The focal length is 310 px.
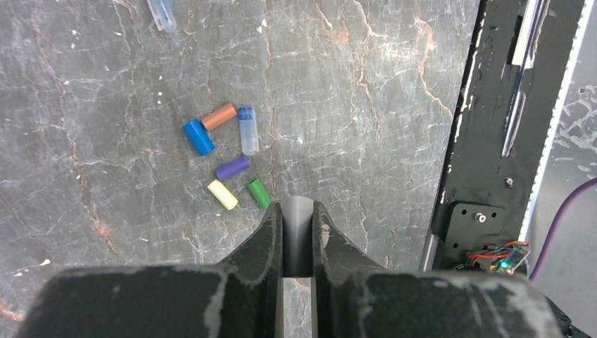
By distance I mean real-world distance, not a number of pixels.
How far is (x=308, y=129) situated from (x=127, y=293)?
26.8 centimetres

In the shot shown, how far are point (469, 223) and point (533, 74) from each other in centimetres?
17.6

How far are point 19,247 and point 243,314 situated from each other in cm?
33.8

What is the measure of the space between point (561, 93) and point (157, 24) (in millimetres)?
421

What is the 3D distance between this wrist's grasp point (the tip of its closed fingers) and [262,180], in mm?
152

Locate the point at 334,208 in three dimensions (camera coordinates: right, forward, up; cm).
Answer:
(3.3, 31.6, -3.9)

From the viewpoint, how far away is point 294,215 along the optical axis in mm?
123

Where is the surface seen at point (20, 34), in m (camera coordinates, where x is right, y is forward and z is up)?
(-0.222, 0.237, 0.106)

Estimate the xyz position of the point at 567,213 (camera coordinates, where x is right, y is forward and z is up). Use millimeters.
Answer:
(327, 373, -54)

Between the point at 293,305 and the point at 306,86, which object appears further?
the point at 306,86

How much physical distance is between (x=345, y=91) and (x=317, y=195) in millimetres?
106

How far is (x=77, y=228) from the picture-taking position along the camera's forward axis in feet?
0.894

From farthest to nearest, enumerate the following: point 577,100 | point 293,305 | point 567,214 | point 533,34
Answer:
point 567,214, point 577,100, point 533,34, point 293,305

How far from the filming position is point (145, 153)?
27.1cm

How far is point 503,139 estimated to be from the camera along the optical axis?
1.102 feet

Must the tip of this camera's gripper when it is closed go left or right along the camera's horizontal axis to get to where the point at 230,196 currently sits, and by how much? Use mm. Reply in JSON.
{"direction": "left", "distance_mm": 66}

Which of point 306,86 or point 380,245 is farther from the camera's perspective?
point 380,245

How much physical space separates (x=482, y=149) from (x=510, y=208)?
0.273 ft

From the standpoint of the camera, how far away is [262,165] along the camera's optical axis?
29.3 cm

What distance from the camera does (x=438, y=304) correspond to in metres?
0.032

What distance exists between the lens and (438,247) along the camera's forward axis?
348mm

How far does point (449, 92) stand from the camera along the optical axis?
0.315m

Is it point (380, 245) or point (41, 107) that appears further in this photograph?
point (380, 245)

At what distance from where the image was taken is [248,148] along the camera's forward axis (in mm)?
281

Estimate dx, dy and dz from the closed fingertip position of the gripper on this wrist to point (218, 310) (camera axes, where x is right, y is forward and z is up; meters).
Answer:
(-0.007, -0.117, 0.004)

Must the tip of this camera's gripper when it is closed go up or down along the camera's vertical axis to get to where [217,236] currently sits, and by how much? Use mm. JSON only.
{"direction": "down", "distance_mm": 47}

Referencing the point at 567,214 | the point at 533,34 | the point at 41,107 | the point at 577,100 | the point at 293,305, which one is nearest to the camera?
the point at 293,305
